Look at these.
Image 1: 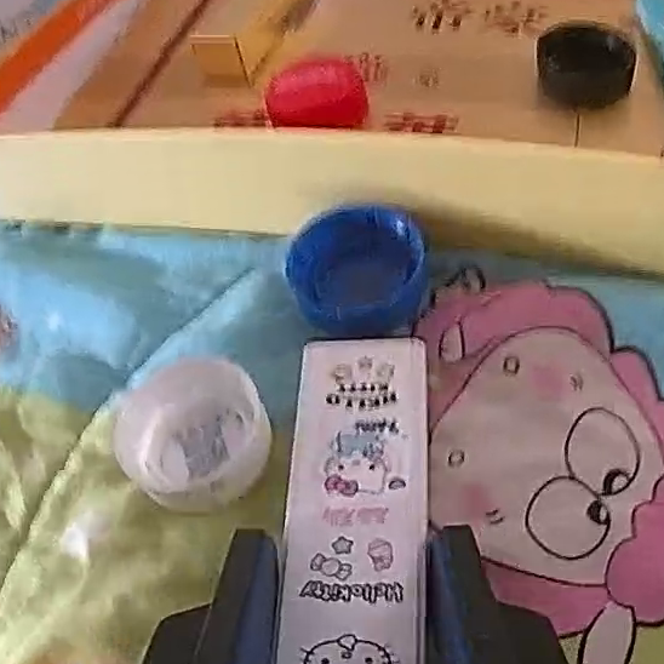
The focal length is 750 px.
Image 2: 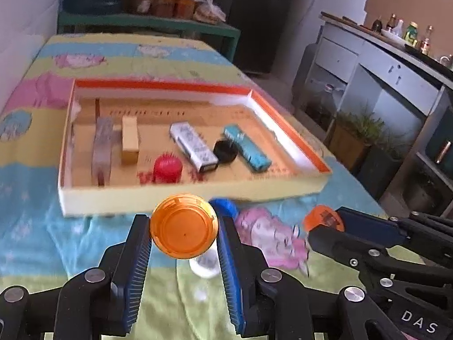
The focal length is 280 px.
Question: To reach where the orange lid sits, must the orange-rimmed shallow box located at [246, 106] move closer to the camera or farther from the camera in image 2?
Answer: closer

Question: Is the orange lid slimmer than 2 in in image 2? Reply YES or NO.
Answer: YES

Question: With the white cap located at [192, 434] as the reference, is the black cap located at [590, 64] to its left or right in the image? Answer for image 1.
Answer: right

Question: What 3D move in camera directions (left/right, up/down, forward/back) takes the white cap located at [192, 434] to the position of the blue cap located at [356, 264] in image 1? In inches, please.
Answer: 1.3 right; 1.4 up; 0.9 forward

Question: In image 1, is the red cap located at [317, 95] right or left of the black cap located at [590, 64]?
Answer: left

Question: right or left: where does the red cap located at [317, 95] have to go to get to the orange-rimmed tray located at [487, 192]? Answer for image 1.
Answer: right

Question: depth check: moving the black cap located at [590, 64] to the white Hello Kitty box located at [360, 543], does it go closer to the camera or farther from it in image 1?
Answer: closer

